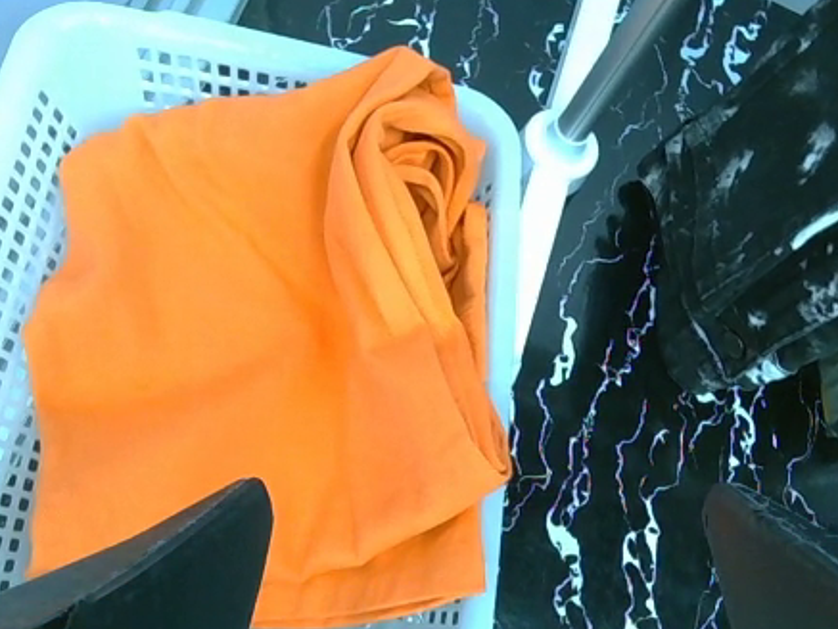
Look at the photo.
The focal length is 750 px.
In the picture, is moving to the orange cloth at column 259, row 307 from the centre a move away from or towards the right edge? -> away from
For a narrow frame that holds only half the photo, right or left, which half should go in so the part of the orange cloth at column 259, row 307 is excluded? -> right
